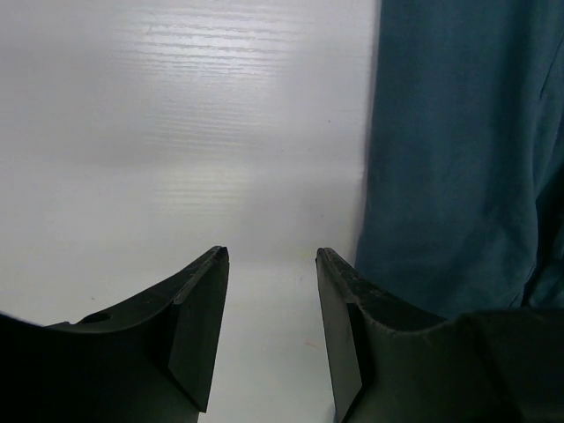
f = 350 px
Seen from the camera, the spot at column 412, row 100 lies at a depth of 20.3 cm.
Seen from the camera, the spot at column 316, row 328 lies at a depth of 27.8 cm.
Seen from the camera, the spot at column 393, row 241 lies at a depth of 23.9 cm.
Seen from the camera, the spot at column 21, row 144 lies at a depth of 22.7 cm.
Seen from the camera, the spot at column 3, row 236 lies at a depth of 25.4 cm.
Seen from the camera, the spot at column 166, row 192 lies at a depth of 23.7 cm.
